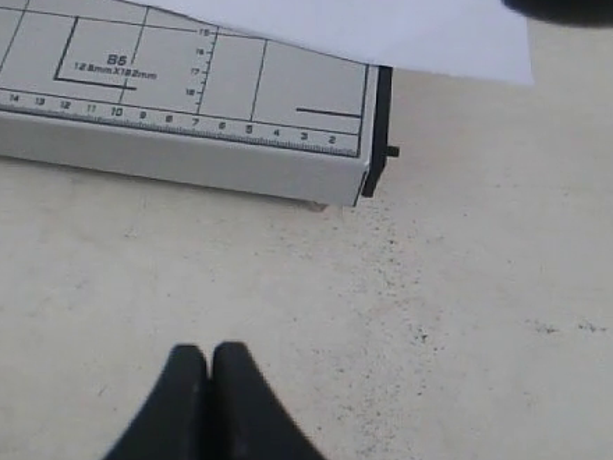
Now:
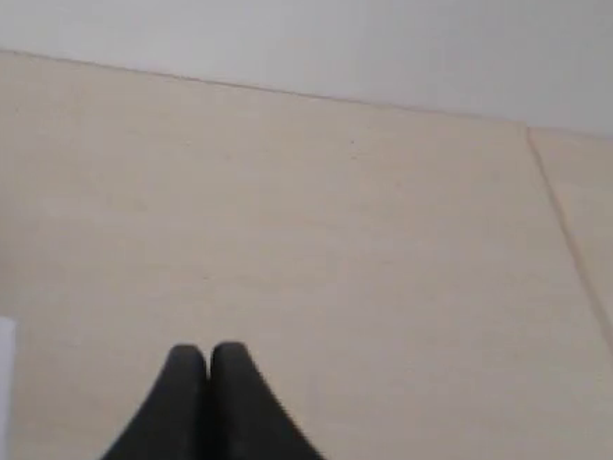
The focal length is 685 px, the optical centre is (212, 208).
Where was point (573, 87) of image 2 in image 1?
out of view
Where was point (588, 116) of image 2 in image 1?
out of view
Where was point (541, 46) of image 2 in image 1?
out of view
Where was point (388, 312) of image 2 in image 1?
out of view
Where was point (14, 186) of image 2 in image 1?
out of view
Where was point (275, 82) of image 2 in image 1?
out of view
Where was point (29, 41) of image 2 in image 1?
out of view
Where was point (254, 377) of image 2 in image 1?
on the gripper
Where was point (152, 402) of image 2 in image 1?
on the gripper
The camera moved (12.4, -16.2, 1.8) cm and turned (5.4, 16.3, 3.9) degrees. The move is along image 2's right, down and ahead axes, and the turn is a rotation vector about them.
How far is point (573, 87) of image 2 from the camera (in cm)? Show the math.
In image 1: out of view, so can't triangulate
Depth: about 47.8 cm
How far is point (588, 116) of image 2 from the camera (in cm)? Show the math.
In image 1: out of view, so can't triangulate
Depth: about 50.3 cm
